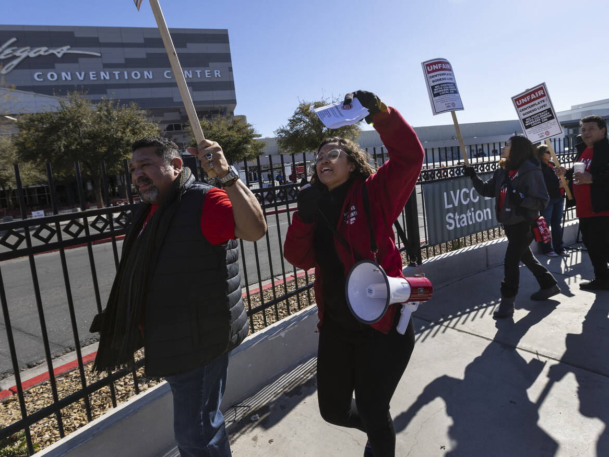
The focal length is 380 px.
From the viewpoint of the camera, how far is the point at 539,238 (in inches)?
172

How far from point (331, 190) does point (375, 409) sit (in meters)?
1.16

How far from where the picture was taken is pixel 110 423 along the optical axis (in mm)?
2341

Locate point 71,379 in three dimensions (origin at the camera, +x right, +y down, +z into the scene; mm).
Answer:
(-2105, 1361, 3442)

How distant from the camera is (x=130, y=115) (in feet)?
79.7

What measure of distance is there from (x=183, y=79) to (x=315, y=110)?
64 centimetres

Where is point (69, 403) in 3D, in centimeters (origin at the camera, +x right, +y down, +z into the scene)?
(-145, 108, 235)

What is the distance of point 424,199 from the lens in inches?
210

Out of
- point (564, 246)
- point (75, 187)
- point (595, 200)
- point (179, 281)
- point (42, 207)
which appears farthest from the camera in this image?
point (75, 187)

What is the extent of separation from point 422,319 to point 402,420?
175 centimetres

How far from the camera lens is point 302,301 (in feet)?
15.5

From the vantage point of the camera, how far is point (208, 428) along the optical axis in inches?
73.1

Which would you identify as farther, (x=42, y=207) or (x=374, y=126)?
(x=42, y=207)

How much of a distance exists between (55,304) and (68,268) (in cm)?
322

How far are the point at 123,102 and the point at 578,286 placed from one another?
201 feet

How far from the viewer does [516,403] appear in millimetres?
2726

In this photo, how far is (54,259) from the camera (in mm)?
10940

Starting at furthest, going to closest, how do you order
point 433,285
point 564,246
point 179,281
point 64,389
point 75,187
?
point 75,187 > point 564,246 > point 433,285 > point 64,389 > point 179,281

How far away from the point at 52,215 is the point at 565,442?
338cm

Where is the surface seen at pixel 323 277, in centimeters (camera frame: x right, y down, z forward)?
(11, 28, 215)

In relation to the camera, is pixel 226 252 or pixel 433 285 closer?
pixel 226 252

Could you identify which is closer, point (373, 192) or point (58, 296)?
point (373, 192)

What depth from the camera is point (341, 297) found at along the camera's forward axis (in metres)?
2.04
